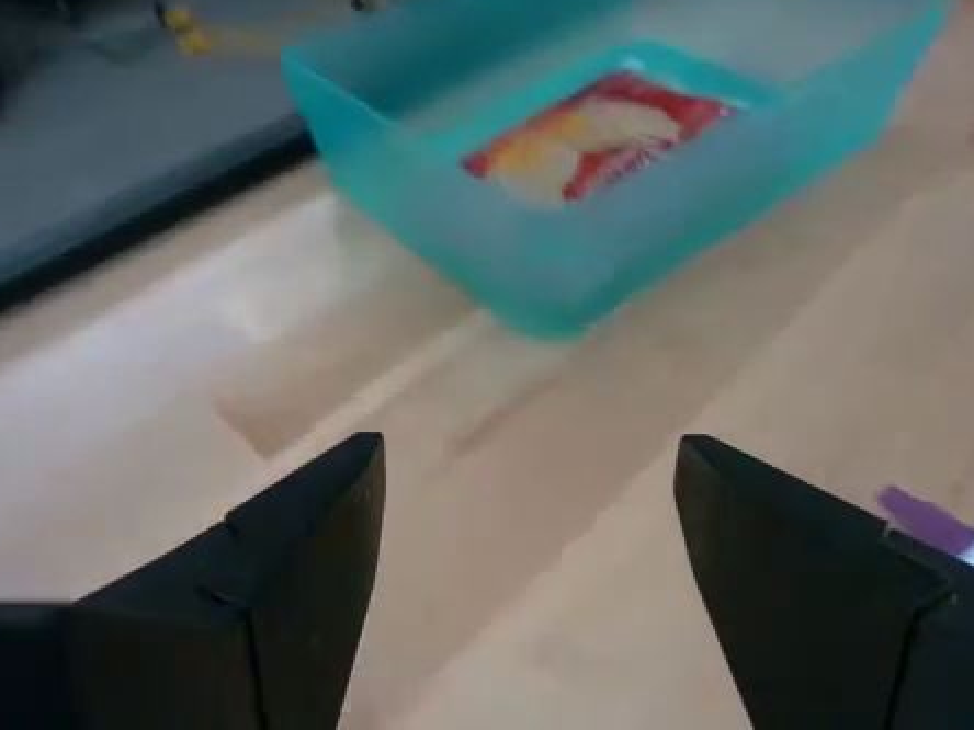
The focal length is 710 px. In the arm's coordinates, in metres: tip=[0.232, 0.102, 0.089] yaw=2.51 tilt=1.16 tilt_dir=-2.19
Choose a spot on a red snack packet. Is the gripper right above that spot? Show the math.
Red snack packet: at (599, 134)
Where the gripper would land: (519, 713)
Offset right in the picture ≈ 0.053 m
Offset up in the picture ≈ 0.257 m
Picture right, in the arm's axes = (cos(yaw), sin(yaw)) = (cos(2.51), sin(2.51)) = (-0.807, 0.590)
Picture up, in the arm's axes = (-sin(yaw), cos(yaw)) = (-0.590, -0.807)
Move = offset right · picture right + offset up · picture up = 0.053 · (-0.807, 0.590) + 0.257 · (-0.590, -0.807) = (-0.194, -0.176) m
Goal = tip + move = (0.232, 0.102) + (-0.194, -0.176) = (0.038, -0.074) m
Length of the move = √((-0.194)² + (-0.176)²) = 0.262 m
Lined up (within 0.02 m)? 0.262 ≥ 0.02, so no
